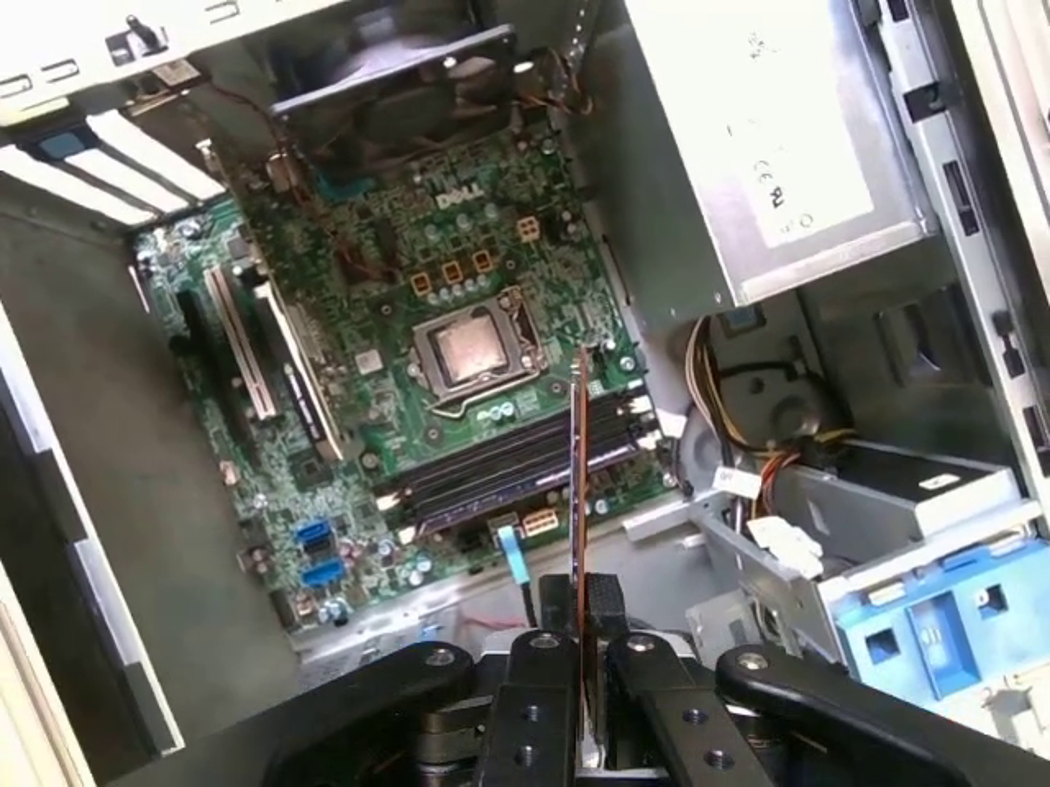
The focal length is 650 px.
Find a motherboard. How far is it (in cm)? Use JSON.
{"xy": [378, 335], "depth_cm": 36.9}
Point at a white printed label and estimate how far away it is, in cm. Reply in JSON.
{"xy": [799, 168], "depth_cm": 23.3}
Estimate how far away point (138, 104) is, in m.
0.245
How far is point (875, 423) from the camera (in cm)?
35.2
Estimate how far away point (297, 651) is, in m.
0.379
